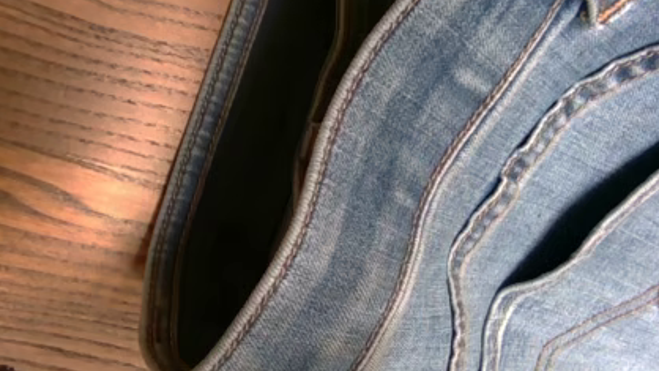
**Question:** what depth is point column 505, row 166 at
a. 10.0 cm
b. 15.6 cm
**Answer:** b

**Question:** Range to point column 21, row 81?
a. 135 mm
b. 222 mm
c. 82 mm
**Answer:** a

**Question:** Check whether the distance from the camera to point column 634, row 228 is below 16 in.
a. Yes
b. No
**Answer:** a

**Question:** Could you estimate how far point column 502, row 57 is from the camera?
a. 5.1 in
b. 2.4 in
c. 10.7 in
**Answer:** a

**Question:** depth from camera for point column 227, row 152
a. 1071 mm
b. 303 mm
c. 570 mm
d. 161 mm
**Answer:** d

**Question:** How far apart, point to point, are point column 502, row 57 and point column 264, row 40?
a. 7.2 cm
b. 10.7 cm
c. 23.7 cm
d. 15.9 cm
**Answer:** a

